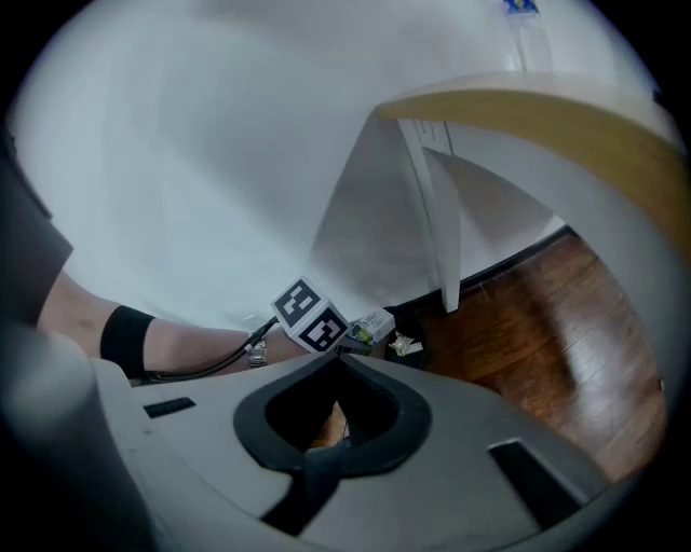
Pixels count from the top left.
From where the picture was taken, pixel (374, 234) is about sixteen inches away.
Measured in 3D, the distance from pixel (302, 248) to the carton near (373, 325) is ten inches.
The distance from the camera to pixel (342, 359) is four inches.
